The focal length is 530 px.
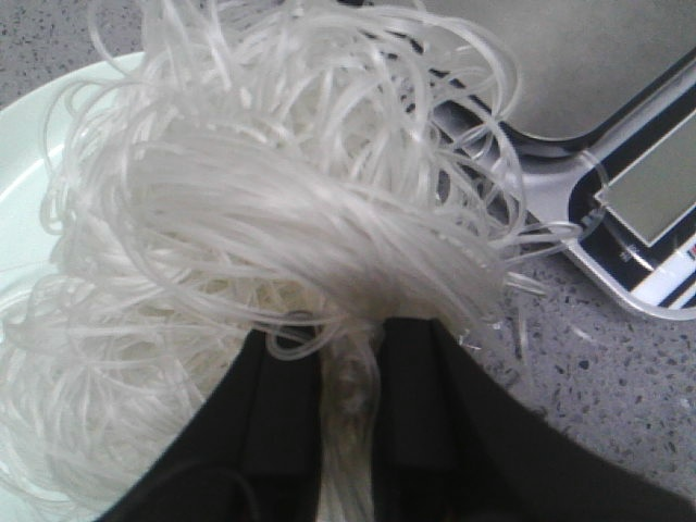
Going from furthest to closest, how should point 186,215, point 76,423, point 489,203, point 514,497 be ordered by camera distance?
point 489,203 → point 76,423 → point 186,215 → point 514,497

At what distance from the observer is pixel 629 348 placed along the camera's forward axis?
0.16m

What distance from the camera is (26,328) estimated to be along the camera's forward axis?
142mm

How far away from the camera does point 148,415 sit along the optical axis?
0.418 ft

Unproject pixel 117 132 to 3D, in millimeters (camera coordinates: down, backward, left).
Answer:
(-26, -135, 58)

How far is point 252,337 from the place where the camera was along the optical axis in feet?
0.34

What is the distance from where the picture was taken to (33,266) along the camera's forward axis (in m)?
0.18

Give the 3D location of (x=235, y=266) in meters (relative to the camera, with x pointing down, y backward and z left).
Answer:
(0.006, -0.110, 0.023)

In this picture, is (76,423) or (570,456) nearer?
(570,456)

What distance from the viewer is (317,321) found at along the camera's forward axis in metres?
0.11

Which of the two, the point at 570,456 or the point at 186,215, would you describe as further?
the point at 186,215

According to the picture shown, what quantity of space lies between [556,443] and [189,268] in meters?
0.08

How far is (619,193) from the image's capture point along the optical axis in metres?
0.16

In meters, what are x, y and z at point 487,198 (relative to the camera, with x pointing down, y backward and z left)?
(-0.011, -0.158, -0.041)

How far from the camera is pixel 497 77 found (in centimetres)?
15.8

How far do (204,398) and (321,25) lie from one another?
0.09m

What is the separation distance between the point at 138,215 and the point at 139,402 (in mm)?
45

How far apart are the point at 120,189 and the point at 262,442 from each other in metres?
0.07

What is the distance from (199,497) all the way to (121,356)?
0.07 metres

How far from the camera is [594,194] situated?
159mm

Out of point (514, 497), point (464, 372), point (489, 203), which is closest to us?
point (514, 497)

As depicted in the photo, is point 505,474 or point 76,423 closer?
point 505,474

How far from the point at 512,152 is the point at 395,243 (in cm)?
6.6
